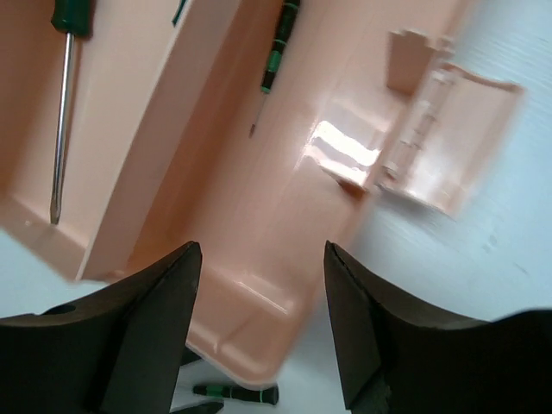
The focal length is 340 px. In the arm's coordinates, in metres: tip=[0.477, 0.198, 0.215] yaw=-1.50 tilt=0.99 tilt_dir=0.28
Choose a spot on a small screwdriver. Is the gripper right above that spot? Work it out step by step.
Small screwdriver: pixel (280, 39)
Going straight down, the gripper lands at: (328, 242)
Error right in the image ~ -0.044 m
Error up in the image ~ 0.206 m
Image right, in the arm's axes = (cos(yaw), sin(yaw)) = (cos(-1.50), sin(-1.50)) = (0.071, -0.997)
Image up, in the arm's axes = (-sin(yaw), cos(yaw)) = (0.997, 0.071)
Move = error right * image right + error up * image up = -0.044 * (0.071, -0.997) + 0.206 * (0.997, 0.071) = (0.202, 0.058) m
Goal = tip + move = (0.477, 0.198) + (0.202, 0.058) = (0.679, 0.256) m
Length of the move = sqrt(0.202**2 + 0.058**2) = 0.210 m
Lined up (within 0.02 m)? 0.210 >= 0.02, so no
